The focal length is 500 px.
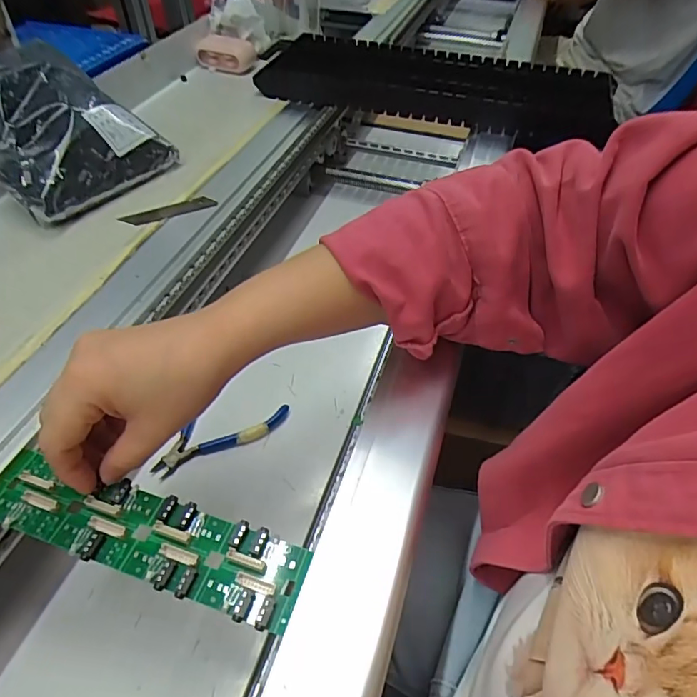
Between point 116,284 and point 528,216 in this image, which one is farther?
point 116,284

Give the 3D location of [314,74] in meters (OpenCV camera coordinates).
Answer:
(-0.040, -0.321, 0.586)

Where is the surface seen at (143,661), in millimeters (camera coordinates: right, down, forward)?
(-129, 198, 315)

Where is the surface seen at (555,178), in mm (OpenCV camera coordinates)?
(119, -97, 285)

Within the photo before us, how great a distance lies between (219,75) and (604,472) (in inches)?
25.39

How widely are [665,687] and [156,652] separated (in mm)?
285

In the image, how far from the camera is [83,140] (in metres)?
0.431

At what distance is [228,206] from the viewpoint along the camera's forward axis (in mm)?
462

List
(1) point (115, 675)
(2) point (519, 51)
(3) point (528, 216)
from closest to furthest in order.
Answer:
(3) point (528, 216) → (1) point (115, 675) → (2) point (519, 51)

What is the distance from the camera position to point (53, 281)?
0.388 metres

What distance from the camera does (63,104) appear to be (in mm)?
424

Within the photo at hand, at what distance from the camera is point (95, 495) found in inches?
10.90

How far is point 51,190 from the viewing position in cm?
41.1

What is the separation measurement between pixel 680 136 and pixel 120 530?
0.342 metres

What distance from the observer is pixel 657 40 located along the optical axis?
43.60 inches

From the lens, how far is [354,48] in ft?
2.054

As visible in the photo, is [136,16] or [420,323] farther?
[136,16]

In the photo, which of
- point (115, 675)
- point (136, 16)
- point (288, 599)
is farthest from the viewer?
point (136, 16)

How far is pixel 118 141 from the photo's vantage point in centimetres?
44.7

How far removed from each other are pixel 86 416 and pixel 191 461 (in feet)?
0.580

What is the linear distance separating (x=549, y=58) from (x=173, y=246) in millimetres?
1522

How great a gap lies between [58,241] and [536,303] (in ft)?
1.234

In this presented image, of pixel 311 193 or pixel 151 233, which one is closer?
pixel 151 233
